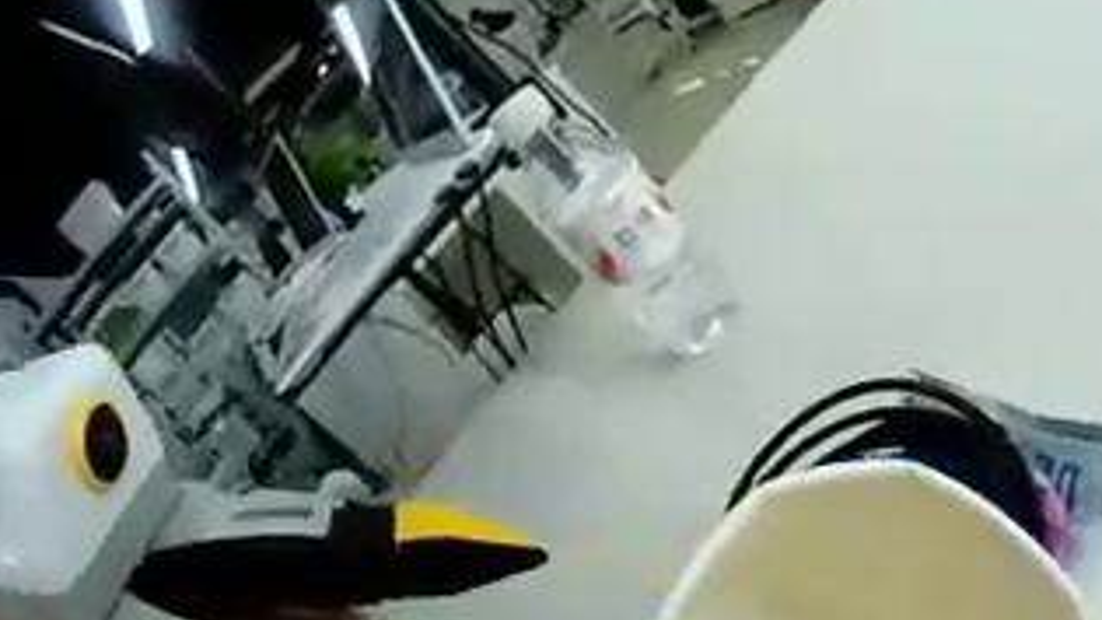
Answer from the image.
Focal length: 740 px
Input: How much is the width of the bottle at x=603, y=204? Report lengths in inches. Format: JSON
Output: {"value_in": 2.2}
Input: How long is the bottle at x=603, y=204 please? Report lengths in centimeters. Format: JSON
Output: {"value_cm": 17.0}
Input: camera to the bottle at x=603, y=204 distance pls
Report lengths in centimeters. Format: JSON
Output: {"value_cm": 37.4}
